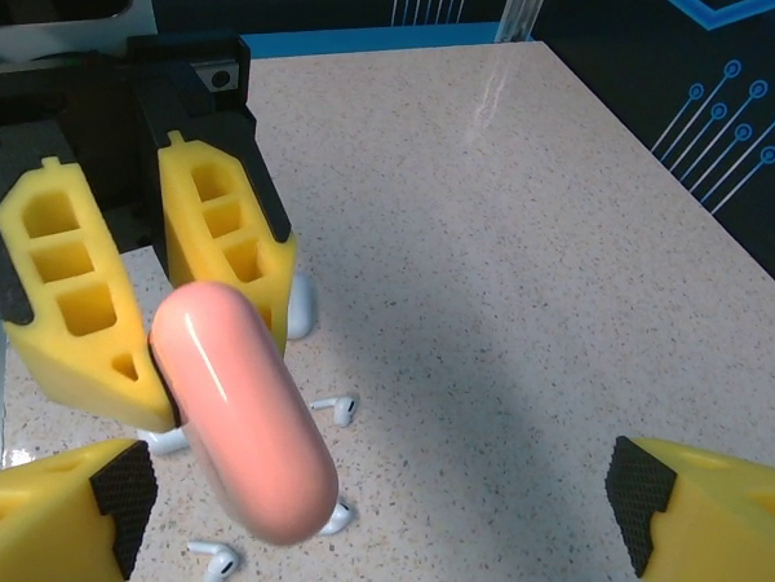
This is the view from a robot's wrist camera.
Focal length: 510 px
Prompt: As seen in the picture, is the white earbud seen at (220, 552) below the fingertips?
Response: yes

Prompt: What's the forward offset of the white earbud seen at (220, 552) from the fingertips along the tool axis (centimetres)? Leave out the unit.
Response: 12.8

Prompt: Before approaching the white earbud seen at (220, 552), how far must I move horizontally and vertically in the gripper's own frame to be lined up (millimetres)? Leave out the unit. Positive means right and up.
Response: [-94, -210]

